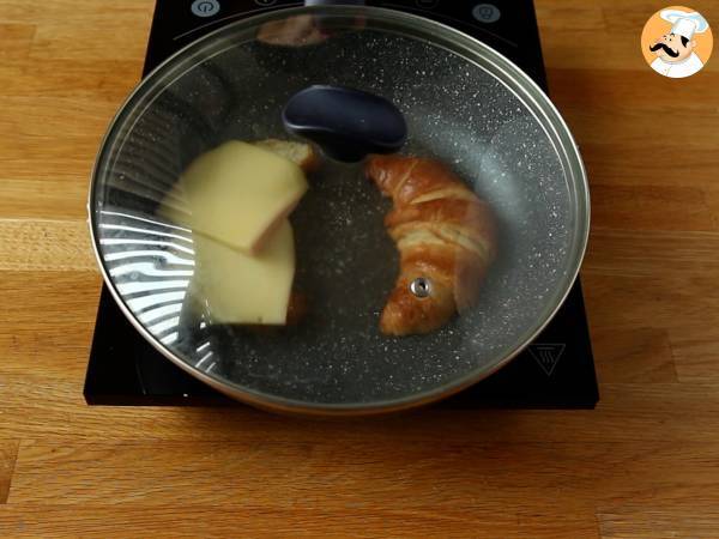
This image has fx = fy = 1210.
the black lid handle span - 3 inches
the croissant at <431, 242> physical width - 2 inches
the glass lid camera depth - 27 inches
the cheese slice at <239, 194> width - 3 inches
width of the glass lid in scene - 11 inches
